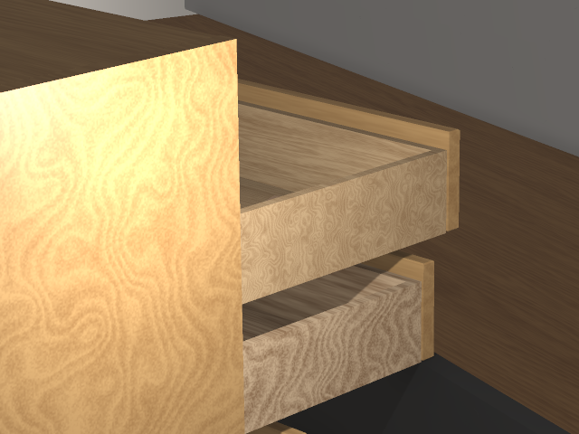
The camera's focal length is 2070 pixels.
The range from the camera to the spot at pixel <203, 280> is 133 centimetres.
The estimated depth of the spot at pixel <427, 334> from the camera is 154 centimetres.
A straight line from the spot at pixel <369, 17> to the spot at pixel <460, 350> would be 212 centimetres long.
Seen from the camera, the spot at pixel <369, 17> lies at a depth of 580 centimetres.
Of the spot at pixel <566, 164> and the spot at pixel <460, 350>, the one sitting further away is the spot at pixel <566, 164>.
The spot at pixel <447, 63> and the spot at pixel <427, 334> are 399 centimetres apart.
